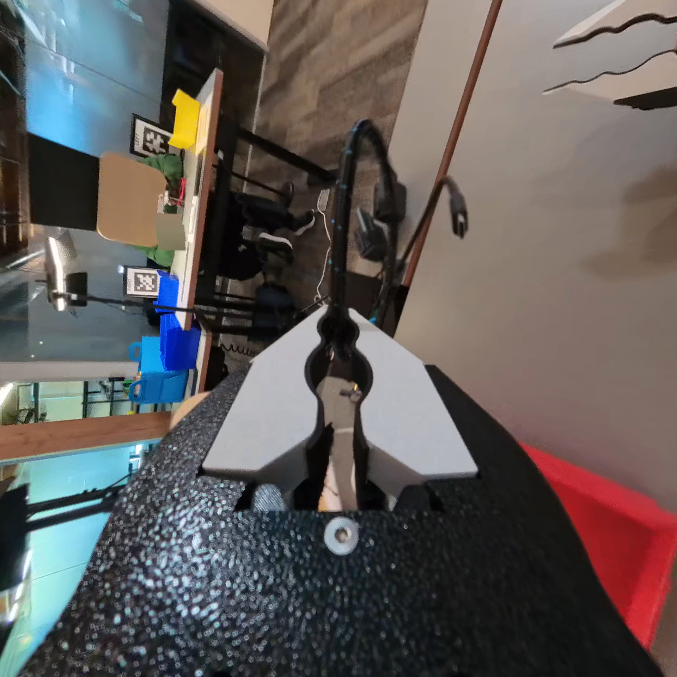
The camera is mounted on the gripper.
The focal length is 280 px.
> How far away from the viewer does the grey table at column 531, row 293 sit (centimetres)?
Around 39.5 cm.
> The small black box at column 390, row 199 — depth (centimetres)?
Looks like 52.3 cm.
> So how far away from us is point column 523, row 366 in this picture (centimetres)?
It's 39.8 cm away.
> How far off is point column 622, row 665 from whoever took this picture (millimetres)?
Approximately 40 mm.
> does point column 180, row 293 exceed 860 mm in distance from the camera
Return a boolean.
True
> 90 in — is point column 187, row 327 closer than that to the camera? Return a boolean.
True
